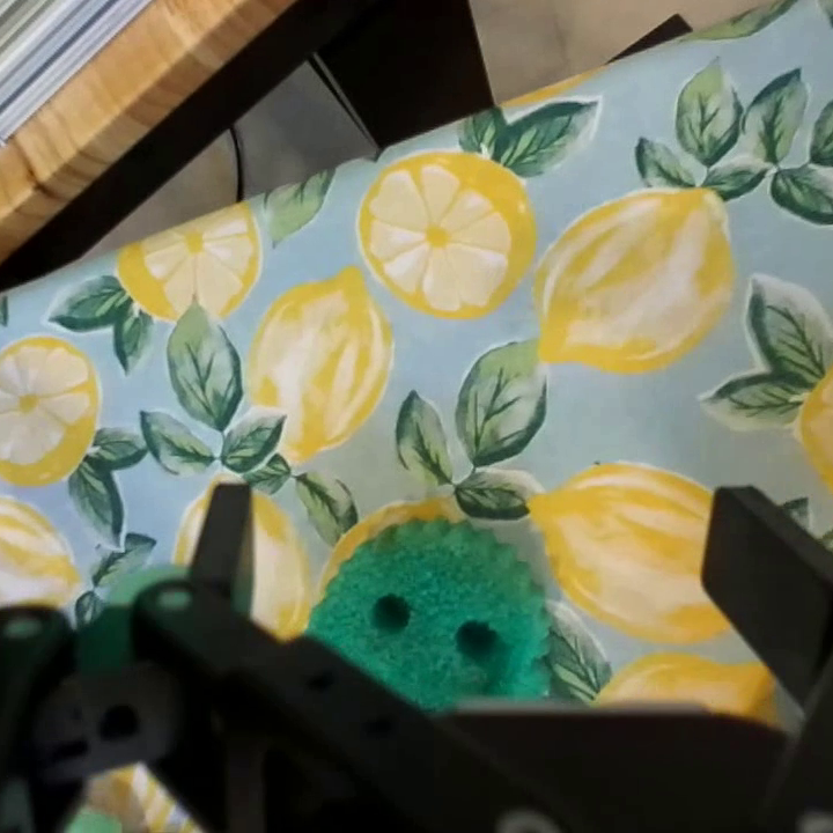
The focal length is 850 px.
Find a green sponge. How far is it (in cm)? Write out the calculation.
Pixel: (428, 611)
Edges: (354, 553), (548, 683)
Apparent span = sqrt((548 - 354)^2 + (683 - 553)^2) = 234 px
Physical span ≈ 9.4 cm
Depth = focal length * physical span / apparent span = 850 * 9.4 / 234 = 34.1 cm
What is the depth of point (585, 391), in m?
0.355
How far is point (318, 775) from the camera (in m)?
0.082
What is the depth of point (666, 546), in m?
0.342
